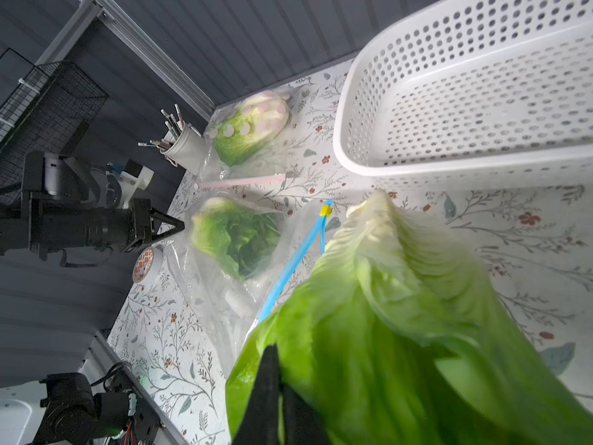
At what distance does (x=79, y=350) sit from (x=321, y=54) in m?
0.918

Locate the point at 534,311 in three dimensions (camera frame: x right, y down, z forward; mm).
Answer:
(212, 74, 236)

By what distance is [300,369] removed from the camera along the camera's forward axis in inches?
2.98

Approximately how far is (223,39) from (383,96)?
45.2cm

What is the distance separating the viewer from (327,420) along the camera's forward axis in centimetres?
6.4

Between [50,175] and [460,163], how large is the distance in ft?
1.541

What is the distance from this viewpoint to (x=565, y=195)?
10.02 inches

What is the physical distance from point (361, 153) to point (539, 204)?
0.646ft

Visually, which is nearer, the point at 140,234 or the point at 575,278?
the point at 575,278

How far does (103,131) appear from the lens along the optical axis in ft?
2.089

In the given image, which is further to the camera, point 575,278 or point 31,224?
point 31,224

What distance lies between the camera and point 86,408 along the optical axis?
0.381 meters

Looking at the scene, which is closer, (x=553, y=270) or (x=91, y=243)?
(x=553, y=270)

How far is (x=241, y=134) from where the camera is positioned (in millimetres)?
506

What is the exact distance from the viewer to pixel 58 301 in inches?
22.95

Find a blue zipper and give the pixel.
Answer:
(294, 266)

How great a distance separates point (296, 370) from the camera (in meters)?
0.076

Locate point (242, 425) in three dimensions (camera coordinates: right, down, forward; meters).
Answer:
(-0.013, 0.046, 0.061)
